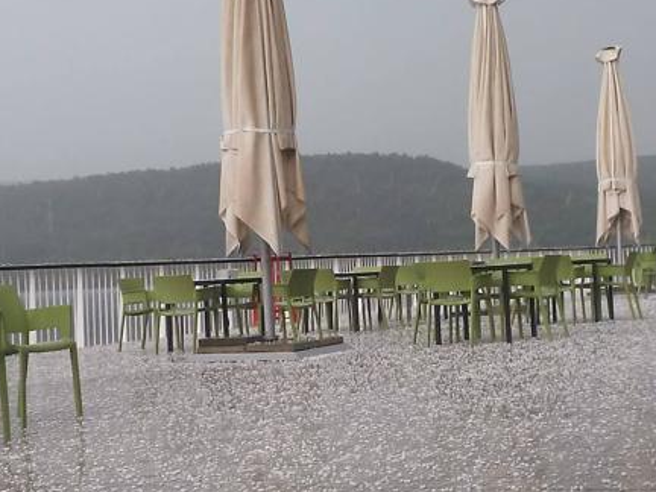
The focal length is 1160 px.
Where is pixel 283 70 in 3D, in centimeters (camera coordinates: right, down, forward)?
(-36, -140, 926)

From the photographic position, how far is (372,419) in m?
5.55

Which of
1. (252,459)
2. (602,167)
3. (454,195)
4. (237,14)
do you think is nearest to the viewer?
(252,459)

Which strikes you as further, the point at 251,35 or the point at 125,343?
the point at 125,343

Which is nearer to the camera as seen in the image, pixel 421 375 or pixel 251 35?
pixel 421 375

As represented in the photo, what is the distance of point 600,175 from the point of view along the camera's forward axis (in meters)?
15.5

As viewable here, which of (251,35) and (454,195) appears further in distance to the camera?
(454,195)

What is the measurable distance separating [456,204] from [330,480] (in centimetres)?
6256

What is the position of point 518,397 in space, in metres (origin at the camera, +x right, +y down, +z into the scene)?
(1.01, 0.80, 6.13)

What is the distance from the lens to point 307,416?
5831 mm

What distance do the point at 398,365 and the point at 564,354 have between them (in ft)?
4.03

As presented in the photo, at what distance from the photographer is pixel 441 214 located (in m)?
65.7

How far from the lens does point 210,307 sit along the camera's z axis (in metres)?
11.2

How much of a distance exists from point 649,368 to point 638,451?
9.72 ft

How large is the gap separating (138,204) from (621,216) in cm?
5231

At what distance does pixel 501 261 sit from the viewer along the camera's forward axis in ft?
35.3

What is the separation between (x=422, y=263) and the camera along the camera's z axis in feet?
32.1

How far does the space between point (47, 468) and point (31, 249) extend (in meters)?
63.1

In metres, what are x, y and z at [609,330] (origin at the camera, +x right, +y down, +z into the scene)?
(2.58, 0.77, 10.54)

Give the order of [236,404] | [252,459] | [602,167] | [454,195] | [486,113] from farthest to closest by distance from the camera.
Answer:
1. [454,195]
2. [602,167]
3. [486,113]
4. [236,404]
5. [252,459]

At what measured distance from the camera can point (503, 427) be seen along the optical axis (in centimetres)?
511

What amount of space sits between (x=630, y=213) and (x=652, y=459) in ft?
38.7

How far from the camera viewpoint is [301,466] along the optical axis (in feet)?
14.5
